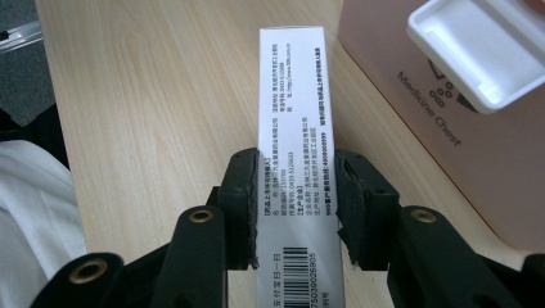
Prompt: Depth-wise, which is further back, the smooth pink chest at pixel <451, 128> or the white latch at pixel <480, 48>?
Response: The smooth pink chest is the farther one.

Prompt: Depth-wise, which is further back, the surface at <66, 14> or the surface at <428, 93>?
Response: The surface at <66, 14> is the farther one.

Prompt: Depth-wise, which is further back, the surface at <467, 223> or the surface at <64, 113>?
Response: The surface at <64, 113> is the farther one.

Prompt: Depth-wise, which is further back, the surface at <53, 40> or the surface at <351, 125>?
Response: The surface at <53, 40> is the farther one.

Prompt: What distance separates the smooth pink chest at pixel <451, 128> from the white latch at pixel <480, 48>?
Response: Best guess: 7.2 centimetres.

Prompt: distance from camera to the surface at <215, 54>?
Response: Close to 23.1 centimetres.

